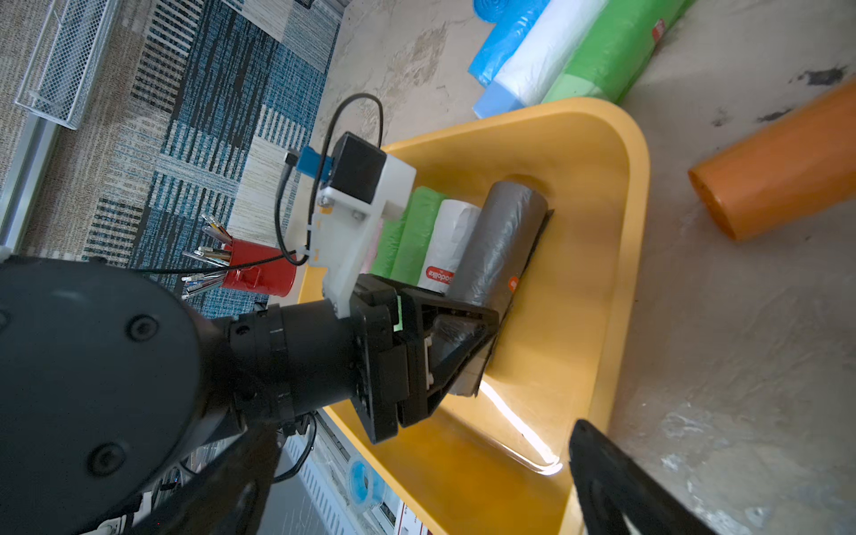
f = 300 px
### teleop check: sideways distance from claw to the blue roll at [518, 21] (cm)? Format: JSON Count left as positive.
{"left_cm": -8.1}

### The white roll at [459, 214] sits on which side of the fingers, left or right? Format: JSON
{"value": "right"}

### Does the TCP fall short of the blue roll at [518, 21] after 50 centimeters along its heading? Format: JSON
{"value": false}

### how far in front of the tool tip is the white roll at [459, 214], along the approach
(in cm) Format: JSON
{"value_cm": 18.1}

